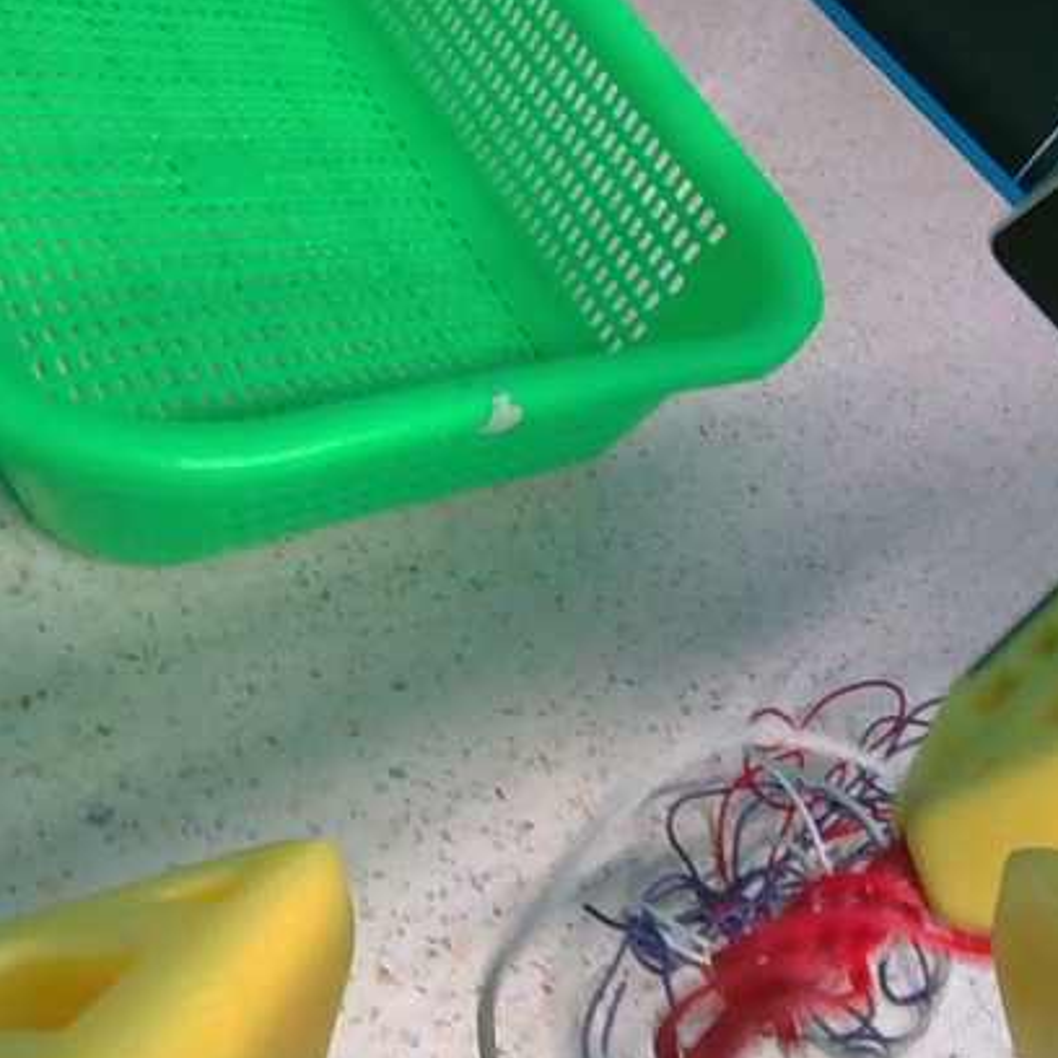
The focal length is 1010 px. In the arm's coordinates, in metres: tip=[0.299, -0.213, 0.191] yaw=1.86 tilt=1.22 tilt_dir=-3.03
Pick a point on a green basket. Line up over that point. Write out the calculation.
Green basket: pixel (263, 224)
Spot straight below the gripper: below the image
Offset right in the image ≈ -0.086 m
Offset up in the image ≈ 0.281 m
Image right, in the arm's axes = (cos(yaw), sin(yaw)) = (cos(1.86), sin(1.86)) = (-0.285, 0.958)
Image up, in the arm's axes = (-sin(yaw), cos(yaw)) = (-0.958, -0.285)
Move = offset right · image right + offset up · image up = -0.086 · (-0.285, 0.958) + 0.281 · (-0.958, -0.285) = (-0.245, -0.162) m
New position = tip + move = (0.299, -0.213) + (-0.245, -0.162) = (0.054, -0.375) m
Length of the move = √((-0.245)² + (-0.162)²) = 0.294 m
Lined up already (within 0.02 m)? 0.294 ≥ 0.02, so no
